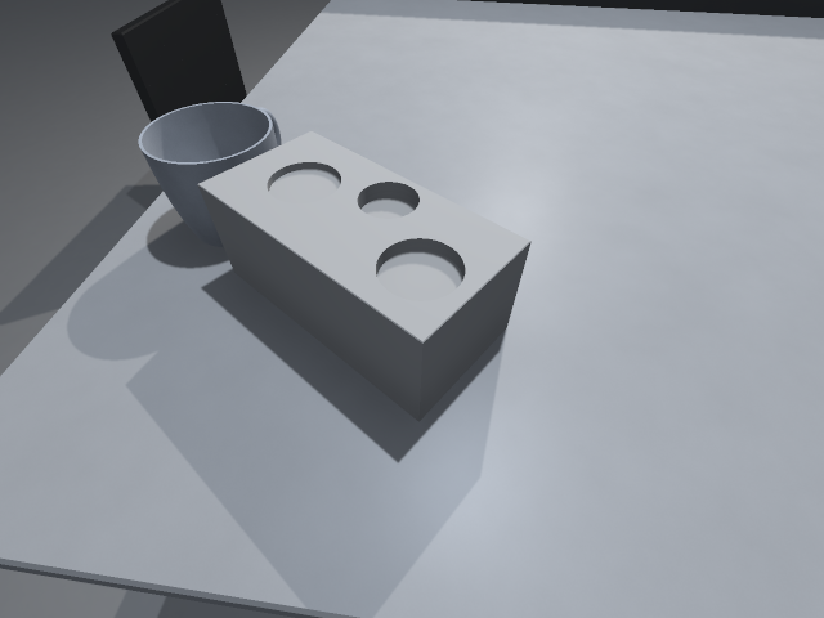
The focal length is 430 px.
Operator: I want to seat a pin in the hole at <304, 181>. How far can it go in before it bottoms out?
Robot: 0.2 in
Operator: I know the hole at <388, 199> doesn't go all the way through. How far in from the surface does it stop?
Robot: 0.4 in
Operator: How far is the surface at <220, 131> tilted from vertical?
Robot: 3°
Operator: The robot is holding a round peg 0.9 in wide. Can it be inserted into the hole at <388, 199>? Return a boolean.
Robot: True
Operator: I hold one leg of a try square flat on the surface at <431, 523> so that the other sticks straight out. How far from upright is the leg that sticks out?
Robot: 0°
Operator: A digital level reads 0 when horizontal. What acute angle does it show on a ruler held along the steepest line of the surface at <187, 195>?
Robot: 87°
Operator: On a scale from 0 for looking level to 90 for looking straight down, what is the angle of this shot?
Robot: 49°
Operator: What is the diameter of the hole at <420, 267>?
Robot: 1.7 in
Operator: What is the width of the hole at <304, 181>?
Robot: 1.7 in
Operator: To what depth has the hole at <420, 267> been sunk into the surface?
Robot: 0.3 in
